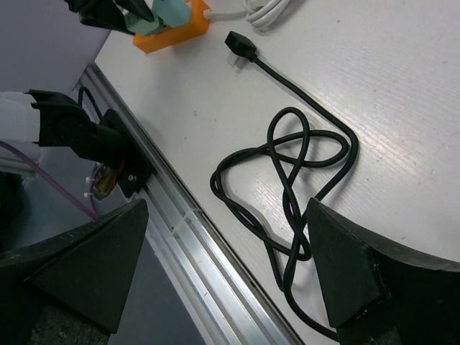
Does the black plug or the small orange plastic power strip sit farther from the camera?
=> the small orange plastic power strip
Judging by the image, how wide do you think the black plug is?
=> 4.4 cm
